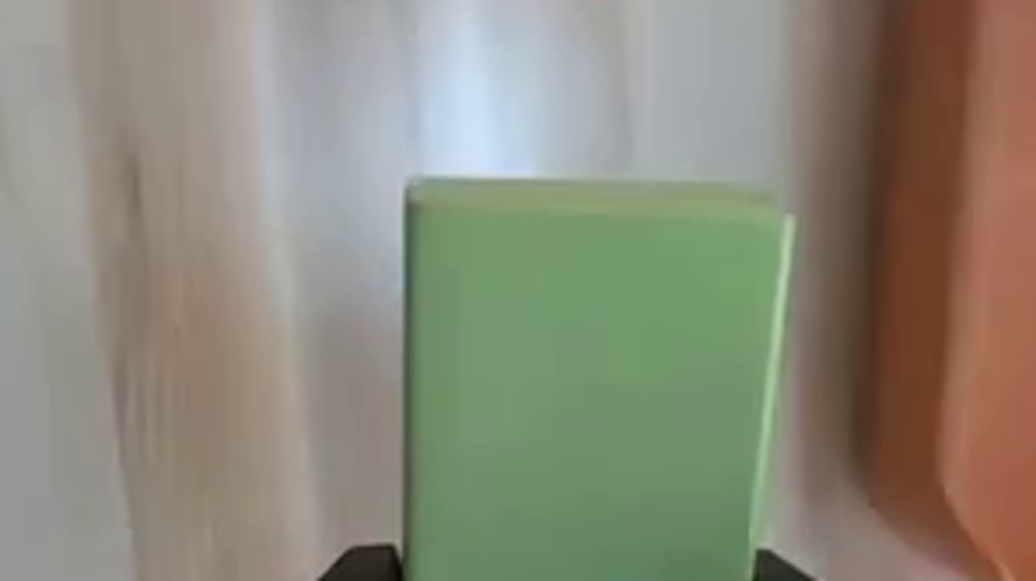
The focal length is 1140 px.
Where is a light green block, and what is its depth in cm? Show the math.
Location: (579, 509)
Edge pixels: (404, 523), (757, 523)
Apparent size = 757 − 404 = 353 px
Physical size ≈ 2.9 cm
Depth = focal length × physical size / apparent size = 1140 × 2.9 / 353 = 9.4 cm
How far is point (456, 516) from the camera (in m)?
0.095
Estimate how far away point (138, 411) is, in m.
0.267
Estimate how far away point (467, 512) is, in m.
0.094
